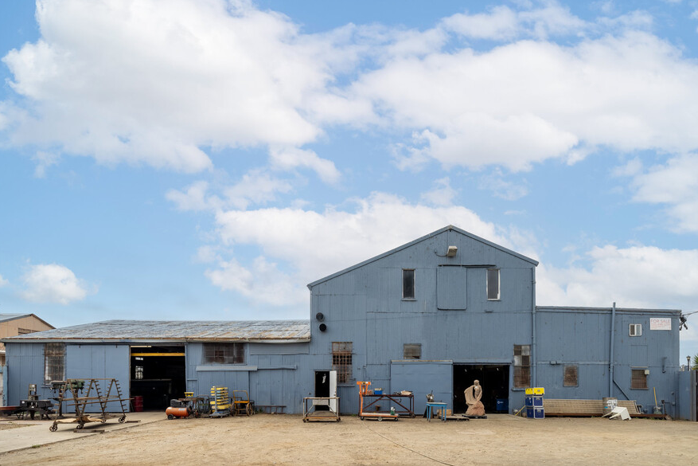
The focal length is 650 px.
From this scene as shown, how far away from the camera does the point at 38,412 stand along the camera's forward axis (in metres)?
28.0

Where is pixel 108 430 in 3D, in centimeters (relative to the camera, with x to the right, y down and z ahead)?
(-877, 720, 2365)

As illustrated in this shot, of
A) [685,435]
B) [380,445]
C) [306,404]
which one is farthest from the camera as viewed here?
[306,404]

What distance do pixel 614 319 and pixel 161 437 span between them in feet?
68.7

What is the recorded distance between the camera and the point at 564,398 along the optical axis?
98.3 ft

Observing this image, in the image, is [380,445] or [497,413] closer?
[380,445]

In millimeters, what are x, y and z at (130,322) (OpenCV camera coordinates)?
(-13690, 5582, 40557)

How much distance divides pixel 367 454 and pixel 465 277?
553 inches

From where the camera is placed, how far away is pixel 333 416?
26.1m

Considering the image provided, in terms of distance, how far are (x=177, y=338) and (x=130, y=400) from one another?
3.68 meters

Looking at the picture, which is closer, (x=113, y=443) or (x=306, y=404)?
(x=113, y=443)

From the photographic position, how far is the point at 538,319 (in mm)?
30273

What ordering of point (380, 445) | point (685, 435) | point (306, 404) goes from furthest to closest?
point (306, 404), point (685, 435), point (380, 445)

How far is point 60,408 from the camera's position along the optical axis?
25184 mm

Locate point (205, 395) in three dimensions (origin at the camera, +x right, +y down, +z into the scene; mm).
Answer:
(-6589, 7473, 29828)

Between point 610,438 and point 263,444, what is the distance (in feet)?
37.6

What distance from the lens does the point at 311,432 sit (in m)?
22.4

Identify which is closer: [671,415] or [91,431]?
[91,431]

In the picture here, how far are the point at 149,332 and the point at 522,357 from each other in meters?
18.7

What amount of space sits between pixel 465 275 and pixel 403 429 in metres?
8.99

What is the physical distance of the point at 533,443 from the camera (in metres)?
20.1

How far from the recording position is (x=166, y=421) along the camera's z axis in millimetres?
26874

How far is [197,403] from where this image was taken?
94.4 ft
